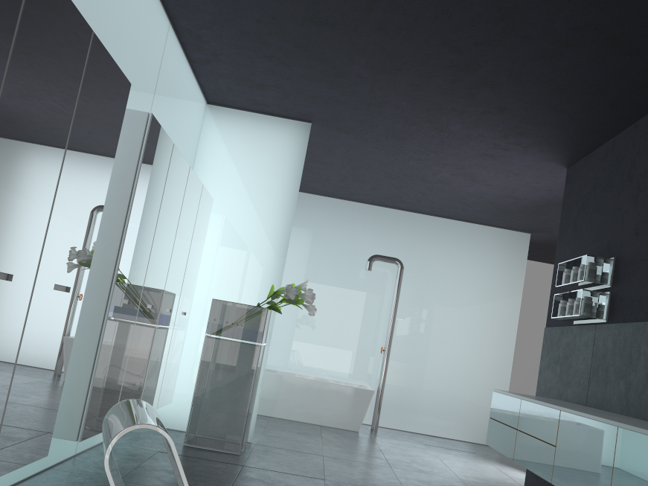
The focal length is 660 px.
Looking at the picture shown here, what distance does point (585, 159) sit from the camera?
24.0 feet

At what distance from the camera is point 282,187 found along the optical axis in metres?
7.79

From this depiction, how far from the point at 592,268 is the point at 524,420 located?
1595 millimetres

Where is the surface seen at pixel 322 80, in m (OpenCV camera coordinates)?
(-0.01, -1.61, 6.59)

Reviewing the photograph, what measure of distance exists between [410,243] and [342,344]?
2125 millimetres

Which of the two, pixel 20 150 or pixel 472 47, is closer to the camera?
pixel 20 150

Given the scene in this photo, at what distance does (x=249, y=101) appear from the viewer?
761 centimetres

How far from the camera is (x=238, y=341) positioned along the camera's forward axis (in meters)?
6.74

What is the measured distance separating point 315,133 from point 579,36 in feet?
13.1

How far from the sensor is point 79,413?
4.26 meters

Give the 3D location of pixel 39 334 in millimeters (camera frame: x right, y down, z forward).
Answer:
(-1420, 457, 3327)

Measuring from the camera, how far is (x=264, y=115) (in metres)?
7.91

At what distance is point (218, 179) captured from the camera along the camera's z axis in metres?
7.79

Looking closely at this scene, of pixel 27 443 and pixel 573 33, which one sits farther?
pixel 573 33

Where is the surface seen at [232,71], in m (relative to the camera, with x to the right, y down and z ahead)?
(-0.93, -1.75, 6.82)

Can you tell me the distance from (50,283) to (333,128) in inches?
201

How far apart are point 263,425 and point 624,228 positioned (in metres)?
5.35

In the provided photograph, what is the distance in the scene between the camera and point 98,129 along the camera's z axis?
12.0 feet

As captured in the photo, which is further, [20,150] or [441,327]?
[441,327]

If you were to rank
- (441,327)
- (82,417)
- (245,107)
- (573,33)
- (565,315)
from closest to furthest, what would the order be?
(82,417) < (573,33) < (565,315) < (245,107) < (441,327)

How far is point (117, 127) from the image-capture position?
155 inches

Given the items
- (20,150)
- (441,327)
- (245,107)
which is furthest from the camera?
(441,327)

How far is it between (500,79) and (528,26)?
0.97 metres
